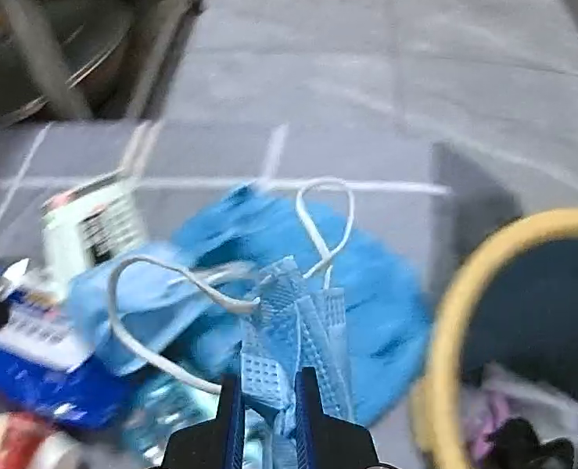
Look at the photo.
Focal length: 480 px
pixel 506,109 camera depth = 727 mm
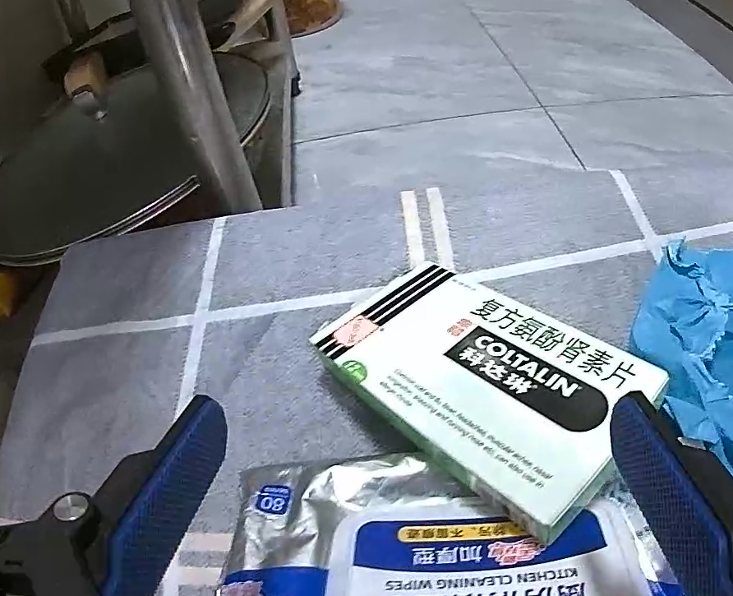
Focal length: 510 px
pixel 137,70 camera depth = 497 mm
